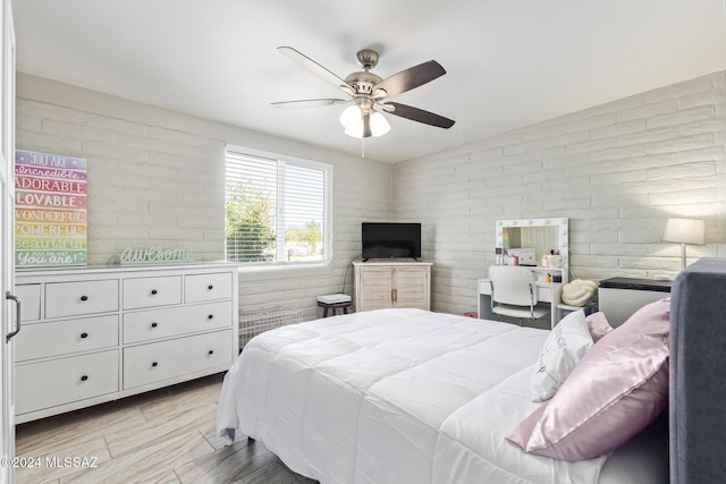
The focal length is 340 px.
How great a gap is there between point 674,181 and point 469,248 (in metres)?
2.01

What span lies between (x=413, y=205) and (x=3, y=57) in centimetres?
431

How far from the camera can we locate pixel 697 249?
2809 mm

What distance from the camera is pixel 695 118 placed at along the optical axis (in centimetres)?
278

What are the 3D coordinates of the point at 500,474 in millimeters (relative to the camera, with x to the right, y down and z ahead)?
(366, 617, 909)

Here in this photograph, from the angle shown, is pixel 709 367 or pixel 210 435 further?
pixel 210 435

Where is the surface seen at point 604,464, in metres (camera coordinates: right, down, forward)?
(0.61, 0.56, 0.86)

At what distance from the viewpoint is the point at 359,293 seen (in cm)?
436

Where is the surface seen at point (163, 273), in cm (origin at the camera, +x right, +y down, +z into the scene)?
(-156, 25, 268)

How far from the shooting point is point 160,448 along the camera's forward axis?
6.60ft

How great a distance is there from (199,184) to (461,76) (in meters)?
2.58

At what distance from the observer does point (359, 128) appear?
2.40 m

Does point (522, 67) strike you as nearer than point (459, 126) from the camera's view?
Yes

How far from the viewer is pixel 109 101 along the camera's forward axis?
113 inches

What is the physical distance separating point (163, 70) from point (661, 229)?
13.8 ft

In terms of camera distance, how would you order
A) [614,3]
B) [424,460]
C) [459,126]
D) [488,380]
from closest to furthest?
1. [424,460]
2. [488,380]
3. [614,3]
4. [459,126]

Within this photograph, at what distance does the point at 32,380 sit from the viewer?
84.2 inches

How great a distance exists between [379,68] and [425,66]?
0.73 m

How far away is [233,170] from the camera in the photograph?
367 cm

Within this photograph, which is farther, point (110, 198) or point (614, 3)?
point (110, 198)

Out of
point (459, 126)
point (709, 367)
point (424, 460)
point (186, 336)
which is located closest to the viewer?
point (709, 367)

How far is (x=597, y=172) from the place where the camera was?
329 centimetres

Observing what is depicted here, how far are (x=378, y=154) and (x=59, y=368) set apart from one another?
3.92 meters
